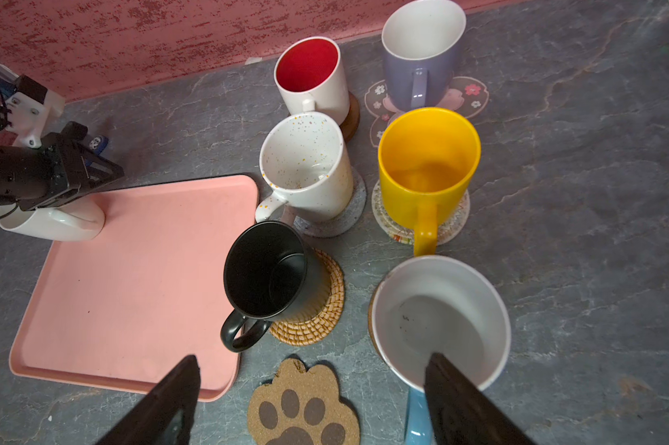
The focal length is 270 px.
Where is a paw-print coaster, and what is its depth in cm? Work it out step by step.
Location: (303, 427)
Endpoints: (248, 412), (354, 412)
Span in pixels = 354 - 248 = 106 px
Actual span ≈ 11.2 cm
Depth = focal length × actual span / span in pixels = 270 × 11.2 / 106 = 28.5 cm
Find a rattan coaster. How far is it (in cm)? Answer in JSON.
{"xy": [295, 334], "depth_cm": 30.7}
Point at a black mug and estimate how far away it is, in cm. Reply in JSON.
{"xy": [276, 275], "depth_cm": 32.9}
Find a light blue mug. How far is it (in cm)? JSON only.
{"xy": [424, 28], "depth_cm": 33.0}
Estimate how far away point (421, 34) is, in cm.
33.5
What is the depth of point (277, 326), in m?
0.317
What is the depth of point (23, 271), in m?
0.484
